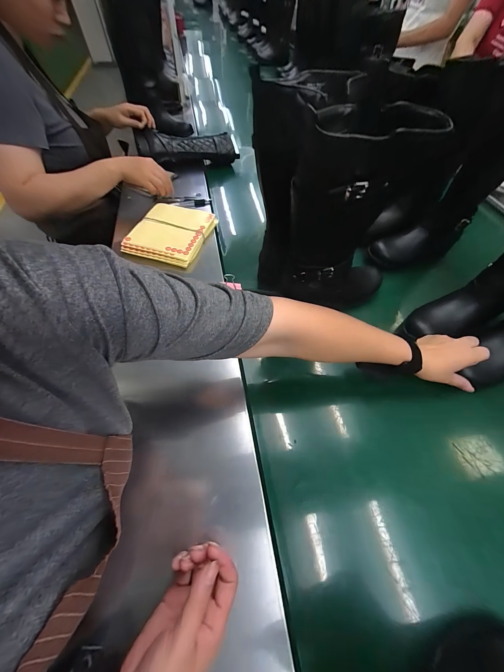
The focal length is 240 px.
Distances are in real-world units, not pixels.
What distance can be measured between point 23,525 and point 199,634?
0.605 ft

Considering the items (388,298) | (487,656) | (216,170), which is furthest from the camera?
(216,170)

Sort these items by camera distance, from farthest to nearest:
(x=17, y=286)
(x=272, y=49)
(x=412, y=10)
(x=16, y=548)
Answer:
(x=272, y=49)
(x=412, y=10)
(x=16, y=548)
(x=17, y=286)

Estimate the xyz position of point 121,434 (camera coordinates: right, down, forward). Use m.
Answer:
(-0.147, 0.111, 0.276)

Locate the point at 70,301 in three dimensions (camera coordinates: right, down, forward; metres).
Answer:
(-0.124, -0.024, 0.167)

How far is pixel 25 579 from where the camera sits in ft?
0.606

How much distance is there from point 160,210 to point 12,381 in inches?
22.58

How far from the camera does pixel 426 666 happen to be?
10.26 inches

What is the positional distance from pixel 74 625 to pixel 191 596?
0.099 m

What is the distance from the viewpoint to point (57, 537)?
0.200 metres

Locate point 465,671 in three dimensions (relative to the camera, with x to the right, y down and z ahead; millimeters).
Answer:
(207, 326, 237)

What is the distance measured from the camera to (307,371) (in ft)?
1.596

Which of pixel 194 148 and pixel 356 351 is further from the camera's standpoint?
pixel 194 148

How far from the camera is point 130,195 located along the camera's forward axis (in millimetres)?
688

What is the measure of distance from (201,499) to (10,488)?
1.653 feet

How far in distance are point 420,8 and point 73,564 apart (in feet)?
7.904

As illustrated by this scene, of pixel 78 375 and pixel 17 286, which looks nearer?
pixel 17 286

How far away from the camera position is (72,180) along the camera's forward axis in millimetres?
572

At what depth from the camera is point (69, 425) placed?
20.7cm

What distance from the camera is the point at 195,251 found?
570 mm

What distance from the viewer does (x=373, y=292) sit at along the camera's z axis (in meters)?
0.536

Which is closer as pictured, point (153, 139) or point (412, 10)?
point (153, 139)

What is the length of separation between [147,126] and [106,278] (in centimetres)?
83.4
